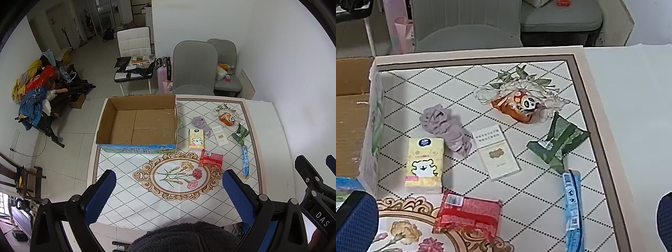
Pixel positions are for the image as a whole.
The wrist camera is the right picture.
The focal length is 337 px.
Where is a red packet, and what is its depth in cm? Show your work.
Pixel: (468, 214)
Opposite edges: (439, 209), (499, 221)
Apparent size = √((499 - 439)² + (221 - 209)²) = 61 px
Real size ≈ 10.0 cm
Distance = focal length · real size / apparent size = 337 · 10.0 / 61 = 55.2 cm
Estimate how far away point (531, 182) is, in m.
0.593
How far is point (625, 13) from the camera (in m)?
1.159
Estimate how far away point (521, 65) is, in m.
0.751
